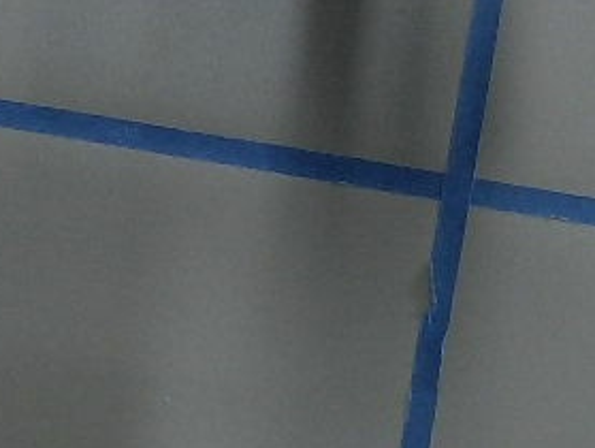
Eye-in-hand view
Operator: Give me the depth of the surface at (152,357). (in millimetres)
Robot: I'd estimate 352 mm.
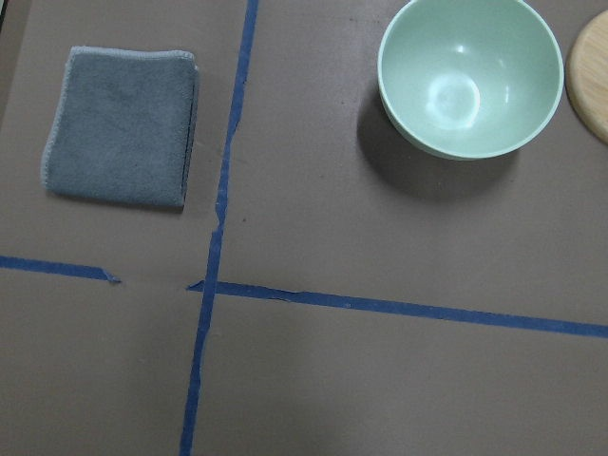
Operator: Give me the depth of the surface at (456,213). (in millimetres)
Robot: I'd estimate 362 mm.
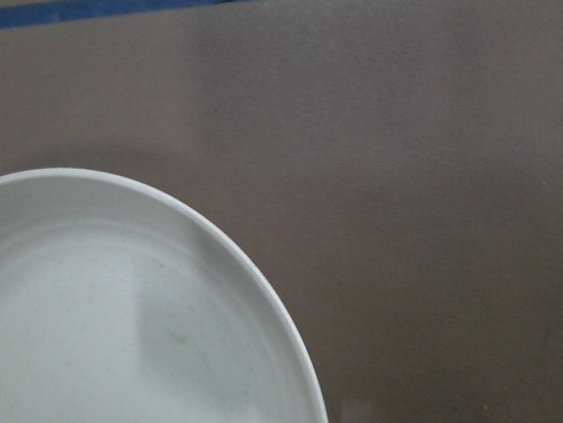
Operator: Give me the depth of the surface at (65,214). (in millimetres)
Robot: I'd estimate 187 mm.
